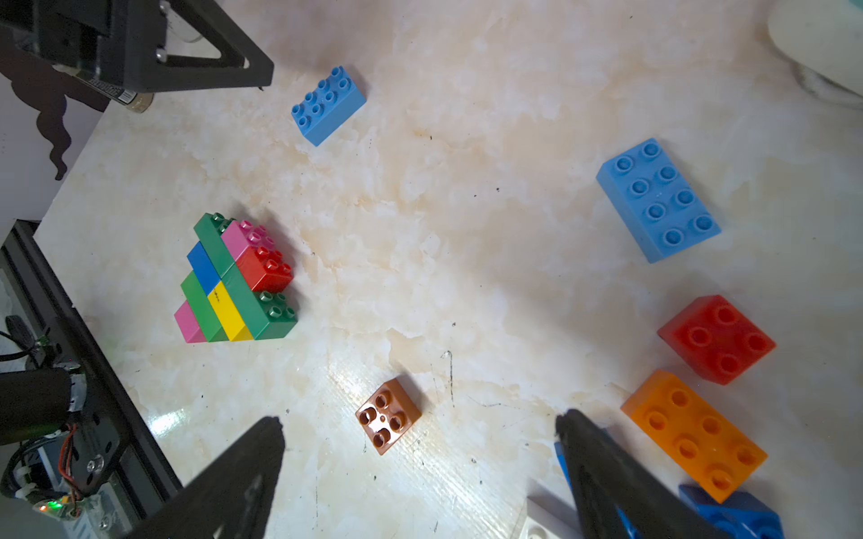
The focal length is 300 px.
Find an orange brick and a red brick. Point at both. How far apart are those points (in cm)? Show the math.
Orange brick: pixel (693, 436), depth: about 15.5 cm
Red brick: pixel (717, 338), depth: about 16.0 cm
Difference across the image: about 4.9 cm
Depth difference = 16.0 - 15.5 = 0.5 cm
Total distance = sqrt(difference across the image^2 + depth difference^2) = sqrt(4.9^2 + 0.5^2) = 4.9 cm
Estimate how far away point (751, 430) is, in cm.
16.4
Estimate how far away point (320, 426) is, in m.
0.242
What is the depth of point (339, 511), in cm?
22.5
